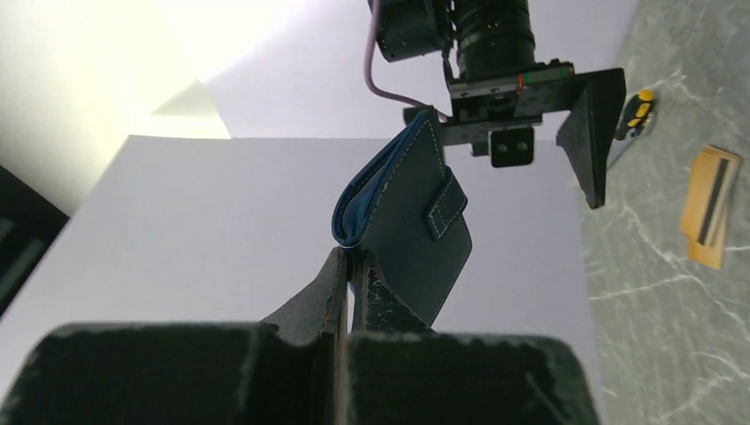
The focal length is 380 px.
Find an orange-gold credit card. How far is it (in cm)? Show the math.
Pixel: (715, 163)
Edges: (692, 240), (720, 149)
Apparent size = √((720 - 692)² + (240 - 149)²) = 95 px
Physical size ≈ 9.3 cm
Distance from the camera = focal length · physical size / apparent size = 380 · 9.3 / 95 = 37.2 cm
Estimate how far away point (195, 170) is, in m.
0.954
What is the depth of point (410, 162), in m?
0.157
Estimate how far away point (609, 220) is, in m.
0.619
